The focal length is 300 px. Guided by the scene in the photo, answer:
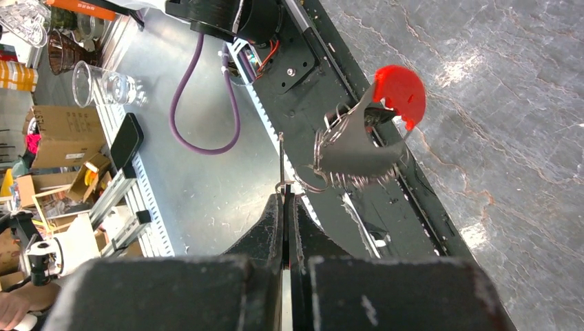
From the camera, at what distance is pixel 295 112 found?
0.391 m

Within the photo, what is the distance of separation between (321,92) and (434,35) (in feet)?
0.445

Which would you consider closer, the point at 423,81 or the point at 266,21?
the point at 423,81

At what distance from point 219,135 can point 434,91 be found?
1.067 feet

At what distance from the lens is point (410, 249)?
31.8 cm

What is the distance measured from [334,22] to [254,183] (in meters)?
0.244

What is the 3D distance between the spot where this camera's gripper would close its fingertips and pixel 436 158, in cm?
21.2

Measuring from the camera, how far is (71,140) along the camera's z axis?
240.1 centimetres

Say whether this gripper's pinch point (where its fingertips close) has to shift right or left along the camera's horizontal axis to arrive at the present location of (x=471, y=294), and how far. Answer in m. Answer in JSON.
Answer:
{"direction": "right", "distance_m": 0.021}

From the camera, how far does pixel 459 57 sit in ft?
0.918

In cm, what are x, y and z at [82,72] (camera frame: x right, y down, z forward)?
(-41.7, -18.7, 58.9)

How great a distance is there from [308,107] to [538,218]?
259 millimetres

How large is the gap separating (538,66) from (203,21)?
0.304 m

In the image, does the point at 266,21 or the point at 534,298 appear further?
the point at 266,21

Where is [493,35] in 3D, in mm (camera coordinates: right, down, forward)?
(181, -117, 263)

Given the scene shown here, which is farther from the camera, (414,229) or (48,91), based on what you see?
(48,91)

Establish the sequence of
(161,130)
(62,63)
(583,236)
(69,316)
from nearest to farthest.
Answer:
(69,316), (583,236), (161,130), (62,63)

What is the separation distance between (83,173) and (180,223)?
2479 mm

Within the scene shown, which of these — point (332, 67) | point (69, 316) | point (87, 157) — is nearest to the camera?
point (69, 316)

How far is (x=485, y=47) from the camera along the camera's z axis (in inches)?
10.51

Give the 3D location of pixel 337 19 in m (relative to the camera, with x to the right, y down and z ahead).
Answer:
(0.055, -0.174, 0.352)

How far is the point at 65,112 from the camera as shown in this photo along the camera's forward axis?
247.0 cm

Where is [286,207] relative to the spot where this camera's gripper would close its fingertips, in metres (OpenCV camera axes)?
(0.000, 0.000, -0.023)

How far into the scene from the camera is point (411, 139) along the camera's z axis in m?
0.312

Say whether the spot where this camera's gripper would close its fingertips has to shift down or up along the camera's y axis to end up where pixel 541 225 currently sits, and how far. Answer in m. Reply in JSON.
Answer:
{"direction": "down", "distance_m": 0.034}

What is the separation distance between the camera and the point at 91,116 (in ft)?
8.606

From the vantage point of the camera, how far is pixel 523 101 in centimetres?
25.4
